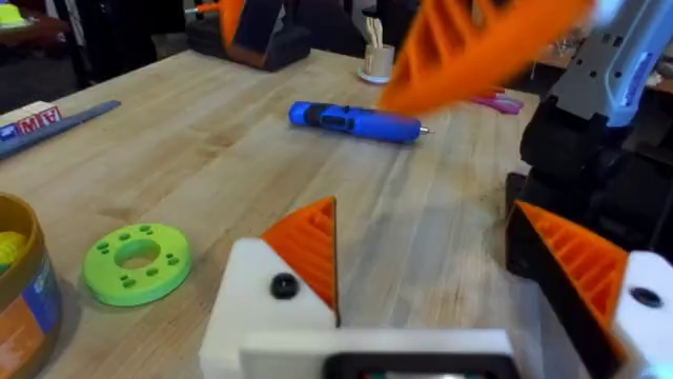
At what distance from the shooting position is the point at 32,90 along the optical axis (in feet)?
8.144

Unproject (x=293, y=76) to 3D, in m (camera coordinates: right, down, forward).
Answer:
(-0.083, -0.244, 0.799)

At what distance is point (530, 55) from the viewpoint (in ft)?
0.341

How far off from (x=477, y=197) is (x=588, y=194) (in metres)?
0.132

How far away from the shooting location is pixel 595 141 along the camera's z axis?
357mm

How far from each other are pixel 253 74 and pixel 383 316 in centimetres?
60.9

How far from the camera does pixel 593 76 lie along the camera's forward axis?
1.146ft

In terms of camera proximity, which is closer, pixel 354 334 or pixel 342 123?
pixel 354 334

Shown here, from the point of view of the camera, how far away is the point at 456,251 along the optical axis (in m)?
0.417

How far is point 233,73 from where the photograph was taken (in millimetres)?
784

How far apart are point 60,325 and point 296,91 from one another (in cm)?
55.1

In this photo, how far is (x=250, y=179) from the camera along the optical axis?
0.489 metres

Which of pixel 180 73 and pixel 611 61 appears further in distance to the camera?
pixel 180 73

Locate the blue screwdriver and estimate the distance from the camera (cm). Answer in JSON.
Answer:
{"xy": [357, 120], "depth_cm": 58.2}

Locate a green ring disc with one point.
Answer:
[137, 262]

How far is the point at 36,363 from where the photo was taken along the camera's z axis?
0.873 ft

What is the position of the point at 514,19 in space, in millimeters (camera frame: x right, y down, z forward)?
(47, -45, 99)

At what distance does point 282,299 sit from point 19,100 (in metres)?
3.006

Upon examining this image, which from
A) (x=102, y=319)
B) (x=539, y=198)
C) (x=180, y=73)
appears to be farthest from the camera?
(x=180, y=73)
